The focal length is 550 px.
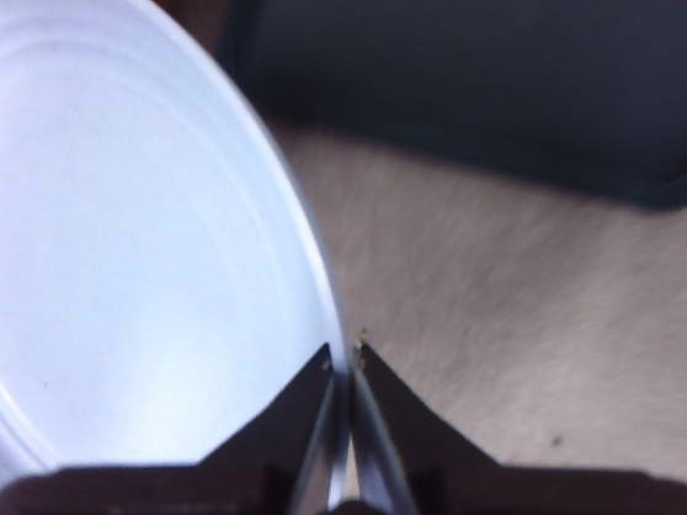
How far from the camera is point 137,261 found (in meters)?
0.168

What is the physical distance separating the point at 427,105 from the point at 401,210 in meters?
0.056

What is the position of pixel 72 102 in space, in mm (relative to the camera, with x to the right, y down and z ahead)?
(-76, -44, 157)

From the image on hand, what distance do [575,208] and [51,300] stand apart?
0.748 ft

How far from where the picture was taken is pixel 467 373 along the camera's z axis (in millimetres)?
276

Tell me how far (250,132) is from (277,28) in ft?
0.779

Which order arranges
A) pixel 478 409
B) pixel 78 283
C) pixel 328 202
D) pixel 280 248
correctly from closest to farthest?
1. pixel 280 248
2. pixel 78 283
3. pixel 478 409
4. pixel 328 202

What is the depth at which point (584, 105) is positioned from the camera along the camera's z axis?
0.268 metres

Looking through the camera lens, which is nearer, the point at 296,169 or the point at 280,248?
the point at 280,248

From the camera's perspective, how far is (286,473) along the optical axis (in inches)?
2.89

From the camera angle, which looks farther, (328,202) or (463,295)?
(328,202)

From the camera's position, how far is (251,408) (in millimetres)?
162

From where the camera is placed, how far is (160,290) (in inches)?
6.61

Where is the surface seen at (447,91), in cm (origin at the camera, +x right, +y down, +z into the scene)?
(5.4, -8.6, 28.8)

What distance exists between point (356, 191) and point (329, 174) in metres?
0.019

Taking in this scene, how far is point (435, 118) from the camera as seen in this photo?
11.36 inches

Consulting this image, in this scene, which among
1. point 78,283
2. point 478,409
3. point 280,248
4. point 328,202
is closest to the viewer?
point 280,248

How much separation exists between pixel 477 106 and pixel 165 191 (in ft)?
0.602

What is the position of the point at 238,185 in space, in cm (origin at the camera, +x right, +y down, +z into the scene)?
(-2.7, -1.9, 14.4)

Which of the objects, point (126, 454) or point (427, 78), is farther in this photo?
point (427, 78)

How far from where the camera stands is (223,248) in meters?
0.154

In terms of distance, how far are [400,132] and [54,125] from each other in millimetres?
175

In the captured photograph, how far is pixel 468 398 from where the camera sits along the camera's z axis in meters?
0.275
